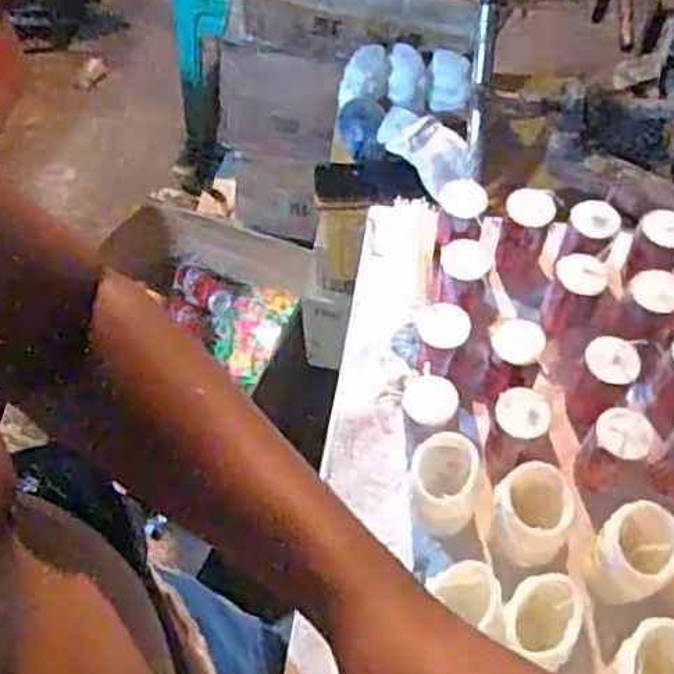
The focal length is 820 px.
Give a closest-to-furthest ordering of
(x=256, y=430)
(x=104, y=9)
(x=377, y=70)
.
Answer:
1. (x=256, y=430)
2. (x=377, y=70)
3. (x=104, y=9)

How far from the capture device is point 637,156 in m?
0.943

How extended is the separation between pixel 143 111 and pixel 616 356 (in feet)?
5.288

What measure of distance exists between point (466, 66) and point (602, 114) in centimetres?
18.5

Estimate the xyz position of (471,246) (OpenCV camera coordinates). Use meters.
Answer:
(0.137, -0.092, 0.831)

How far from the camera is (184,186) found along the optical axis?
184.8cm

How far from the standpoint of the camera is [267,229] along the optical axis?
151.0cm

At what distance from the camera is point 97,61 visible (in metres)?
2.024

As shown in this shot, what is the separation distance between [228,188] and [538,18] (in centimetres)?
83.2

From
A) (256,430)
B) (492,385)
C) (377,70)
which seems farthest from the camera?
(377,70)

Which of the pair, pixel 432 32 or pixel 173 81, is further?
pixel 173 81

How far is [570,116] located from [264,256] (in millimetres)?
747

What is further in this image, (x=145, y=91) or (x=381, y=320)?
(x=145, y=91)

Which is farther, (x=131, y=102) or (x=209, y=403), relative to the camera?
(x=131, y=102)

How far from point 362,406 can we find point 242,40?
0.606 metres

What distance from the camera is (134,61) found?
6.577 ft

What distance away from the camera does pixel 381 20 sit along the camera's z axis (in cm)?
104.4

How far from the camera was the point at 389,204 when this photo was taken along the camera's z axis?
3.202ft

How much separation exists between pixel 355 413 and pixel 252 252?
30.77 inches

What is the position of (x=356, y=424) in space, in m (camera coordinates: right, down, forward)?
(0.020, 0.090, 0.843)

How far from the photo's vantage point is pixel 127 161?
7.019 ft

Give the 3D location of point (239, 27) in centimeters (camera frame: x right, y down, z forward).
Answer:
(-13.8, -43.9, 114.5)

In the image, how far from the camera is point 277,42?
1.131m
